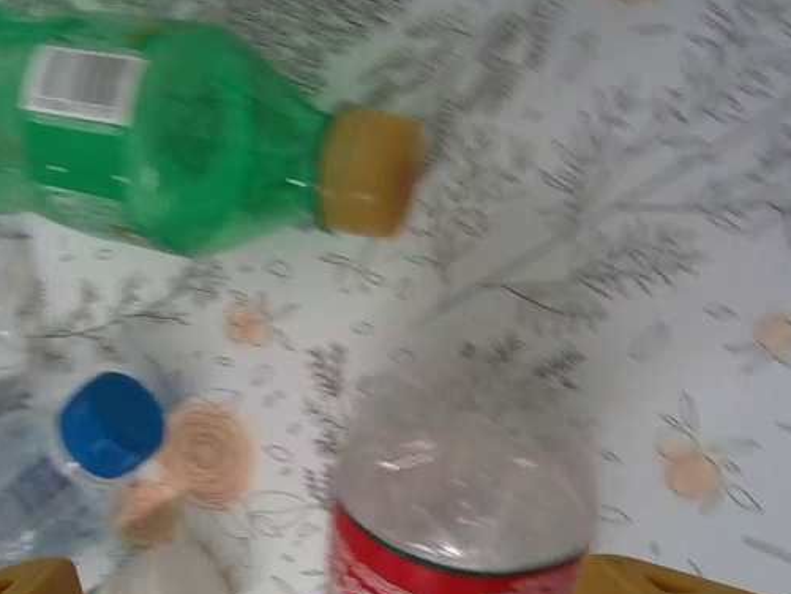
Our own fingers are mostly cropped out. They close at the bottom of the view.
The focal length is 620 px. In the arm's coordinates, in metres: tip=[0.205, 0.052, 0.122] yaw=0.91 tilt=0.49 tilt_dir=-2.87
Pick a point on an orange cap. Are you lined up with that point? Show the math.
Orange cap: at (370, 172)
Going straight down, the gripper lands at: (401, 500)
Offset right in the image: about -0.016 m
Offset up in the image: about 0.068 m
Image right, in the arm's axes = (cos(yaw), sin(yaw)) = (cos(0.91), sin(0.91)) = (0.614, 0.790)
Image up, in the arm's axes = (-sin(yaw), cos(yaw)) = (-0.790, 0.614)
Move = offset right * image right + offset up * image up = -0.016 * (0.614, 0.790) + 0.068 * (-0.790, 0.614) = (-0.064, 0.029) m
Target = tip + move = (0.205, 0.052) + (-0.064, 0.029) = (0.141, 0.081) m
Length of the move = sqrt((-0.064)^2 + 0.029^2) = 0.070 m
Lined up (within 0.02 m)? 0.070 >= 0.02, so no
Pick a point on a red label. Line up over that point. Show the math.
Red label: at (466, 585)
Going straight down, the gripper lands at: (401, 500)
Offset right in the image: about 0.014 m
Offset up in the image: about -0.016 m
Image right, in the arm's axes = (cos(yaw), sin(yaw)) = (cos(0.91), sin(0.91)) = (0.614, 0.790)
Image up, in the arm's axes = (-sin(yaw), cos(yaw)) = (-0.790, 0.614)
Move = offset right * image right + offset up * image up = 0.014 * (0.614, 0.790) + (-0.016) * (-0.790, 0.614) = (0.021, 0.001) m
Target = tip + move = (0.205, 0.052) + (0.021, 0.001) = (0.226, 0.053) m
Length of the move = sqrt(0.021^2 + 0.001^2) = 0.021 m
Lined up before the move (within 0.02 m)? 0.021 >= 0.02, so no
